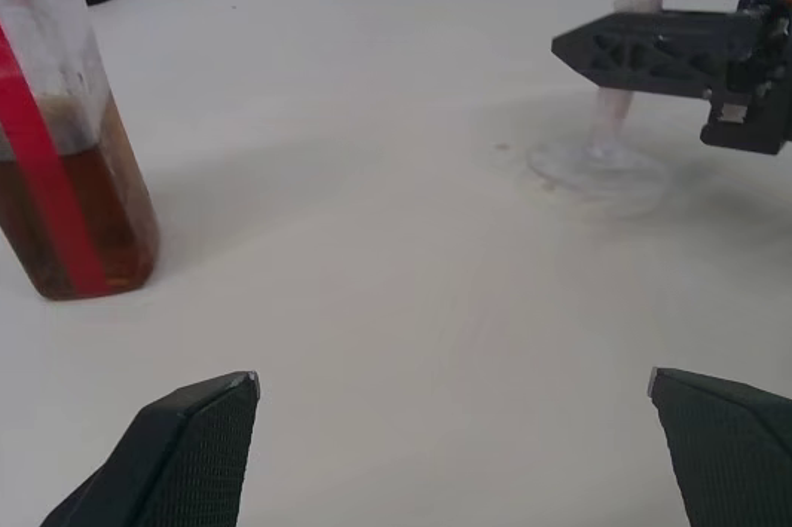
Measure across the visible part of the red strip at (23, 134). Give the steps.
True size ≈ 1.2 cm
Edges: (9, 141), (45, 124)
Size in pixels = √((45 - 9)² + (141 - 124)²) = 40 px
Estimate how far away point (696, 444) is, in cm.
8.9
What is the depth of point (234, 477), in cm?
9.0
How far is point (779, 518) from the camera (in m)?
0.07
